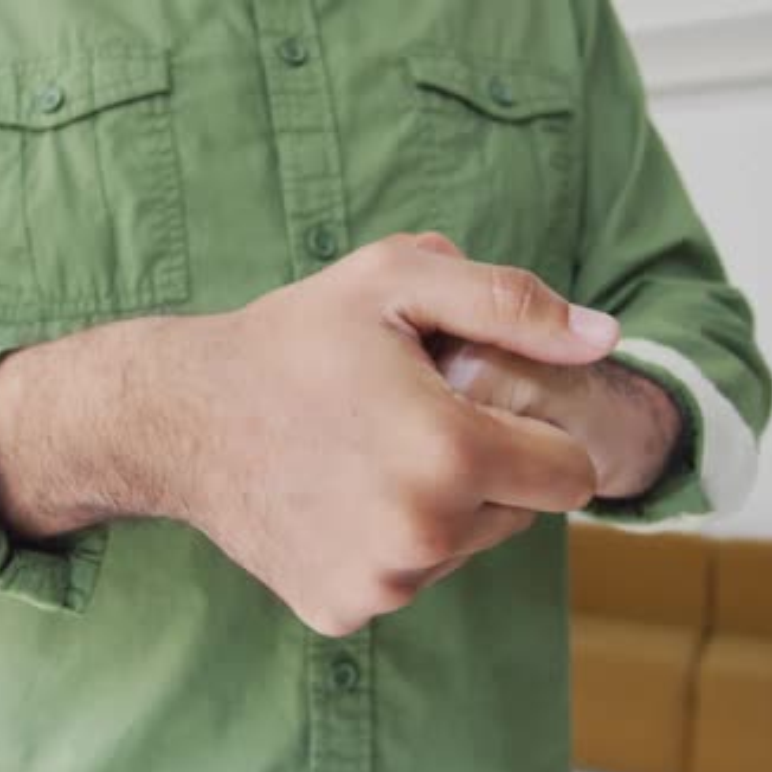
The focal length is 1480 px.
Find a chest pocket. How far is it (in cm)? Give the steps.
Location: (58, 188)
Opposite edges: (34, 60), (81, 320)
Span in pixels = √((81 − 34)² + (320 − 60)²) = 264 px
True span ≈ 15.6 cm
Depth = focal length × true span / span in pixels = 1480 × 15.6 / 264 = 87.5 cm
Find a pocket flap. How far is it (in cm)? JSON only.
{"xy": [53, 86], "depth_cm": 88.9}
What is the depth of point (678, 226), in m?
0.980
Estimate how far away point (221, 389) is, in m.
0.639
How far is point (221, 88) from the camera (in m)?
0.887
